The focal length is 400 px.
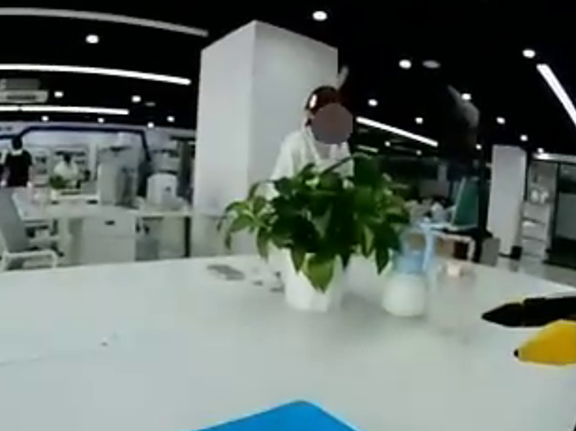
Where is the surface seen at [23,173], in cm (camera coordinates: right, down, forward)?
(-343.9, -65.9, 436.2)

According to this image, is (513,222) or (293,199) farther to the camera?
(513,222)

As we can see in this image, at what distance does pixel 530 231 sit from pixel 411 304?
17.209 ft

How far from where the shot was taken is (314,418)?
359 millimetres

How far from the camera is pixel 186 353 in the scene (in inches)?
22.47

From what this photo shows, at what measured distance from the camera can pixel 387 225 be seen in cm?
78.5

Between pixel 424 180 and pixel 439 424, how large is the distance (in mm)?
4883

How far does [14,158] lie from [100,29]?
216.0 centimetres

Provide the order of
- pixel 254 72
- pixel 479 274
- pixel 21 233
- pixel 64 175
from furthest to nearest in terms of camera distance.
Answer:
1. pixel 64 175
2. pixel 254 72
3. pixel 21 233
4. pixel 479 274

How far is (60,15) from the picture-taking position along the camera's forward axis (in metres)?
2.991

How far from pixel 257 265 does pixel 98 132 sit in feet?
14.857

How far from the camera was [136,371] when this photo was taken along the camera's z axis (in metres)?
0.487

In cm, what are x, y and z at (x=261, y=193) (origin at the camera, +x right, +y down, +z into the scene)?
(-6.7, -5.5, 102.1)

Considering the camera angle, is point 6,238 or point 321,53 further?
point 321,53

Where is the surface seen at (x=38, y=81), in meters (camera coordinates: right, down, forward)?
(-3.277, -1.954, 4.387)

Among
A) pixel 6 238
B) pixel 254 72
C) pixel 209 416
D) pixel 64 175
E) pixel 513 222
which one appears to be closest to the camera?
pixel 209 416

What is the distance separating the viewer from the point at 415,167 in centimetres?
497.6

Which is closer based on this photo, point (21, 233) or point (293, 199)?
point (293, 199)

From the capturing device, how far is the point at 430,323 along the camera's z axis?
2.646 feet

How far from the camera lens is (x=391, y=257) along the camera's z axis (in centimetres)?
87.0

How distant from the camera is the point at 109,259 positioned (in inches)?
105.08

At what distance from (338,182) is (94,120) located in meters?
5.056

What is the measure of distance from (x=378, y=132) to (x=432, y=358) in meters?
4.757
